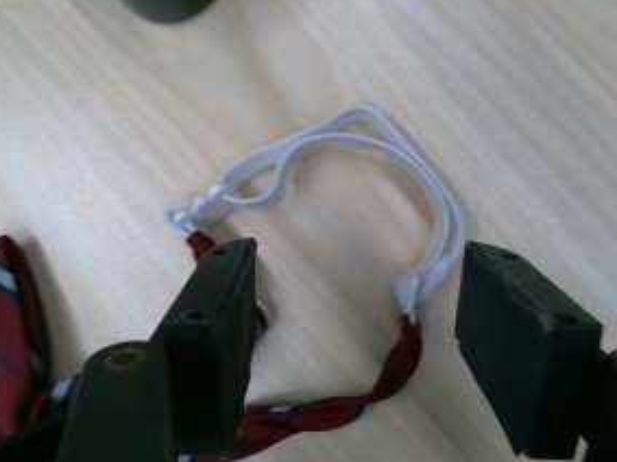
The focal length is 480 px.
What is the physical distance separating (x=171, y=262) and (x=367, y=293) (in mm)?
60

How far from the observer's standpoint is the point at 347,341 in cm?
14.1

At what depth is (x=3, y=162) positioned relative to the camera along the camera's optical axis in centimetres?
15.1

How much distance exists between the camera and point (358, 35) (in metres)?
0.143

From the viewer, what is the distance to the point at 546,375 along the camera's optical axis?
0.226 ft

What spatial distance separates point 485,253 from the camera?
0.092m

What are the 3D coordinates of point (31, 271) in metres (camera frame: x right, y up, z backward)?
(-0.087, -0.013, -0.149)

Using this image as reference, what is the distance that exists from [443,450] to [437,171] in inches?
3.24

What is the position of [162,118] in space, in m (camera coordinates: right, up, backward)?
(-0.045, 0.035, -0.147)

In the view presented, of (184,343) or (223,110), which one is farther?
(223,110)

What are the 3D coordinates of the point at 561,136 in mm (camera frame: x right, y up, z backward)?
(74, 28, -137)

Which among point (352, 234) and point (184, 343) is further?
point (352, 234)

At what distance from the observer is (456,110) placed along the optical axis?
140mm

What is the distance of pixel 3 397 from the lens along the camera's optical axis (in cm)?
13.2

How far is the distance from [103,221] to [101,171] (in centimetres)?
1.6

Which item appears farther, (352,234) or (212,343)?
(352,234)

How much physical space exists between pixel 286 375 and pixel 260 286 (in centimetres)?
2.8

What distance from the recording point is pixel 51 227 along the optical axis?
0.149 m

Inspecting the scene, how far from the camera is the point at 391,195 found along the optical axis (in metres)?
0.141
